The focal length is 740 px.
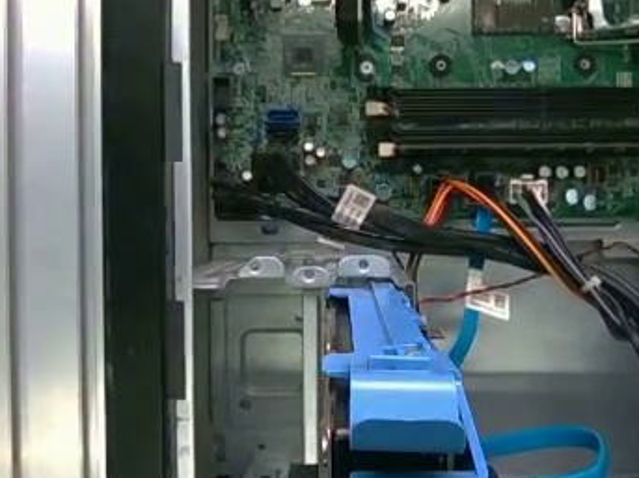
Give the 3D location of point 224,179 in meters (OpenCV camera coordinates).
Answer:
(-0.049, -0.031, 0.382)

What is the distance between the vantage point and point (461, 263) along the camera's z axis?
35.9 centimetres

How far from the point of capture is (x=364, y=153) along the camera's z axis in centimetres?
38.4

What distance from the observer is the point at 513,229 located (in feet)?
1.09

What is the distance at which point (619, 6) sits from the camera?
0.37m

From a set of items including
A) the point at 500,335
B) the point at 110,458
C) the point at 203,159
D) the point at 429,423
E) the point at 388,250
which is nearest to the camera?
the point at 429,423

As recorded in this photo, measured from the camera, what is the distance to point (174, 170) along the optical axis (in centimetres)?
23.6

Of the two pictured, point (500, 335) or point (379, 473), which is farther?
point (500, 335)

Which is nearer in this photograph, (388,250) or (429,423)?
(429,423)

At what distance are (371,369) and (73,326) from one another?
12.56 inches

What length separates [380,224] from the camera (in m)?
0.32

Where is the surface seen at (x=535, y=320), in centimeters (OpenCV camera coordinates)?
(11.8, 4.5, 40.1)

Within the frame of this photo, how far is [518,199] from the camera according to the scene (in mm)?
354

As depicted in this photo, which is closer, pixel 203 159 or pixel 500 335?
pixel 203 159

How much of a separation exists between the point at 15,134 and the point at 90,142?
42mm

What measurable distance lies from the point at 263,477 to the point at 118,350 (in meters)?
0.19

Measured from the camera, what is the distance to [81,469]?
16.40 inches

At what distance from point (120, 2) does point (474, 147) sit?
199 mm

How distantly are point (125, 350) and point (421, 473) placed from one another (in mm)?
141

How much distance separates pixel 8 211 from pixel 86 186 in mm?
46

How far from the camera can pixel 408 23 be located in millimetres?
381

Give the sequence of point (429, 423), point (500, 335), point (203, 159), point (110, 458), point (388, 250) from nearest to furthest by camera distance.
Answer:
point (429, 423), point (110, 458), point (388, 250), point (203, 159), point (500, 335)

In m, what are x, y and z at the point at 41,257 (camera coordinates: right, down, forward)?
(-0.153, 0.010, 0.414)
